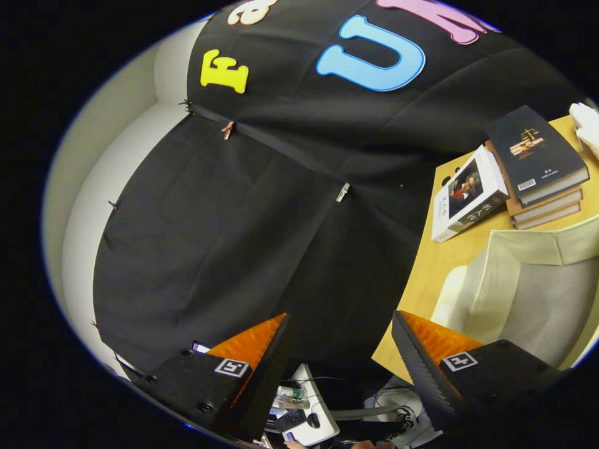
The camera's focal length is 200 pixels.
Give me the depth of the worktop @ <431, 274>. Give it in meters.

0.443

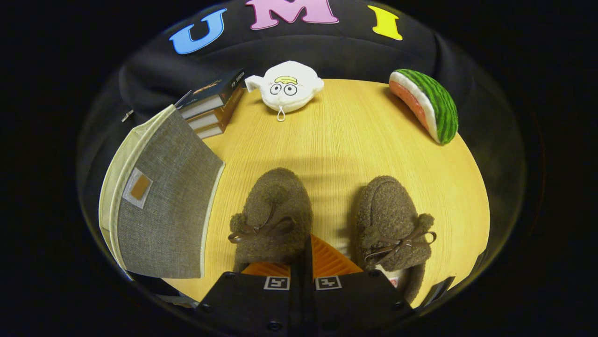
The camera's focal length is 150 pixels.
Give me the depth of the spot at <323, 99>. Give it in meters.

0.380

